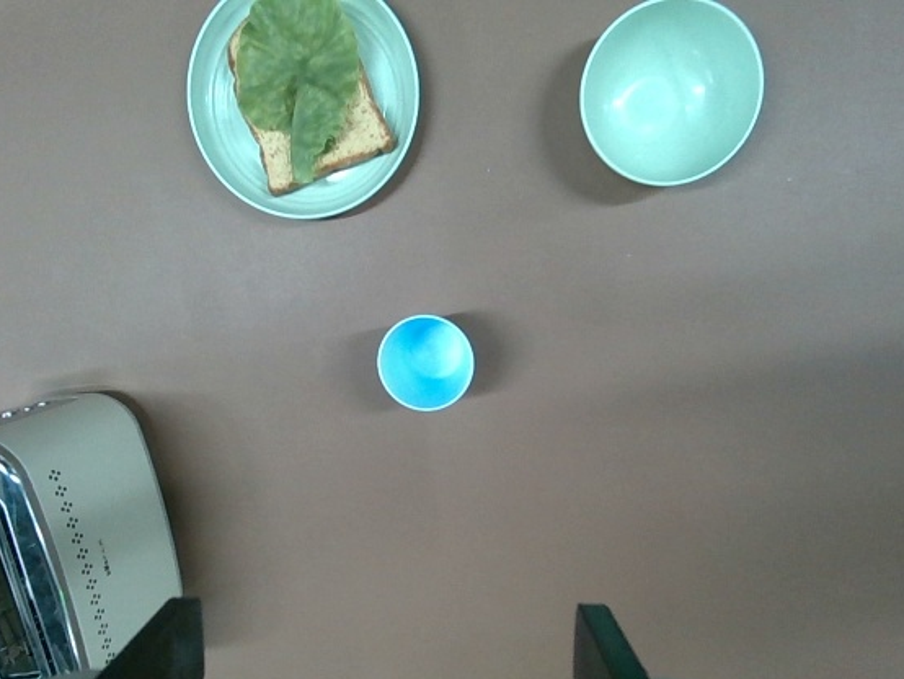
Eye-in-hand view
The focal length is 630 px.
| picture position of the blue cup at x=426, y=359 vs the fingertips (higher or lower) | higher |
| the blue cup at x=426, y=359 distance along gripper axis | 0.423m |
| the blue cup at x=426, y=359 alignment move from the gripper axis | right by 0.007m, up by 0.061m |
